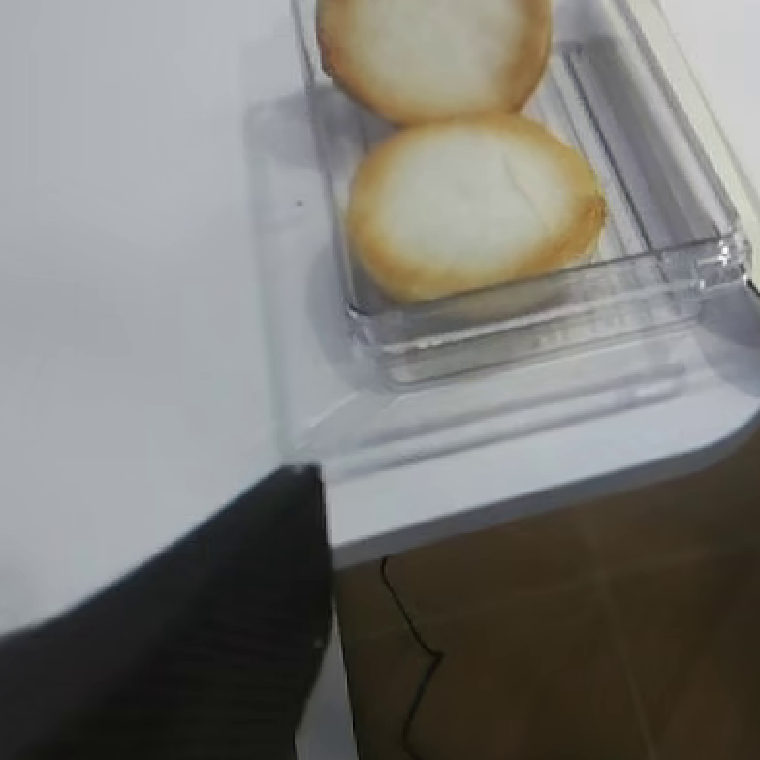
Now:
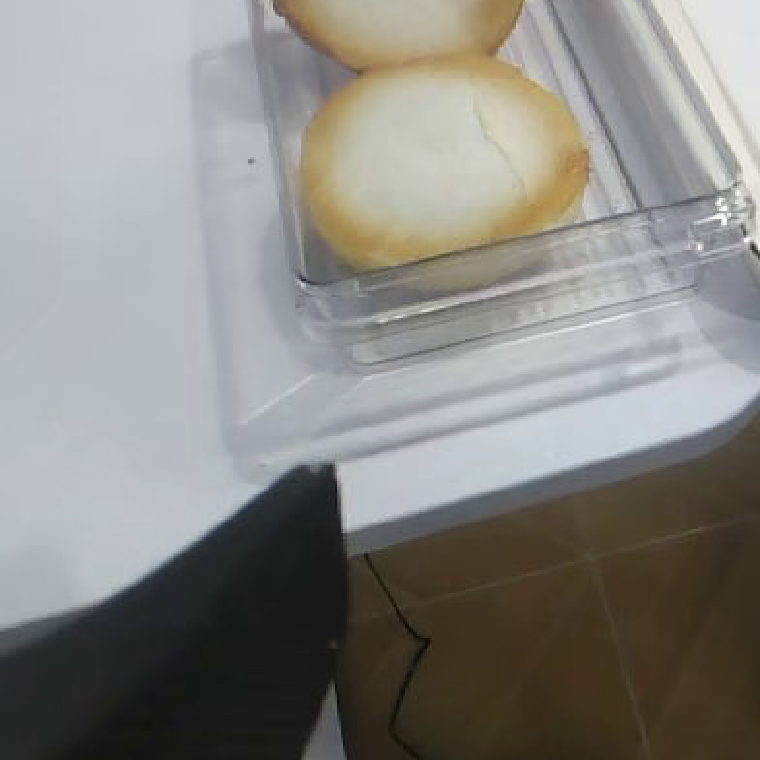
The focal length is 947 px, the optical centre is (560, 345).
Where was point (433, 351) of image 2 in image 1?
[463, 374]
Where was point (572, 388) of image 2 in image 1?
[587, 408]
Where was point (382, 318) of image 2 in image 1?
[421, 344]
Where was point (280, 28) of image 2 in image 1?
[325, 86]
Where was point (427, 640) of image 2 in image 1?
[440, 656]
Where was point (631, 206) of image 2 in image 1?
[642, 247]
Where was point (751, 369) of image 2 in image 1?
[749, 391]
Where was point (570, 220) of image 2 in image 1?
[588, 259]
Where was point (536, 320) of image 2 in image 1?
[555, 346]
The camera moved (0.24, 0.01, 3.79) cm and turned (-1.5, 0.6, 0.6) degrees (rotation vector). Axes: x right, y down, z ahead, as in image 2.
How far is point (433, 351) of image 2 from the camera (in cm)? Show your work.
Match in image 1: (463, 374)
Lens distortion: small
Corrected for the turn = (463, 374) rotated by (1.5, -0.6, -0.6) degrees = (453, 350)
Disparity in x = 453 − 433 = 20 px
Pixels from centre = 453 − 560 = -107 px
Depth = (focal length × move right − pixels from centre × move ahead) ÷ disparity = (947 × 0.24 − (-107) × 3.79) ÷ 20 = (227.28 − (-405.53)) ÷ 20 = 632.81 ÷ 20 = 31.6 cm
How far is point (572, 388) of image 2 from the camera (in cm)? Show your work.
Match in image 1: (587, 408)
Lens distortion: small
Corrected for the turn = (587, 408) rotated by (1.5, -0.6, -0.6) degrees = (578, 383)
Disparity in x = 578 − 572 = 6 px, too small to triangulate
Estimated depth ≈ 30.0 cm
